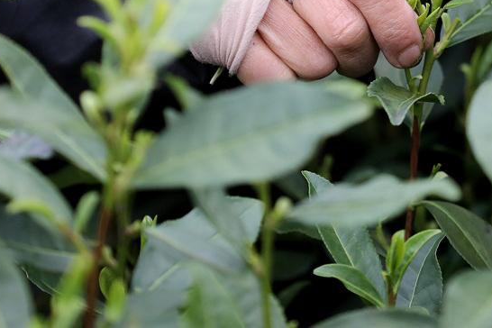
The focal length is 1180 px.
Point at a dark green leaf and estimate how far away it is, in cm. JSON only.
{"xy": [247, 135], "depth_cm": 35.0}
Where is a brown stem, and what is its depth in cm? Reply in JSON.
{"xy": [413, 170], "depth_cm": 49.4}
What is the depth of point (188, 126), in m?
0.353
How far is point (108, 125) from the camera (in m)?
0.358
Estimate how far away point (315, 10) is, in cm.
54.3
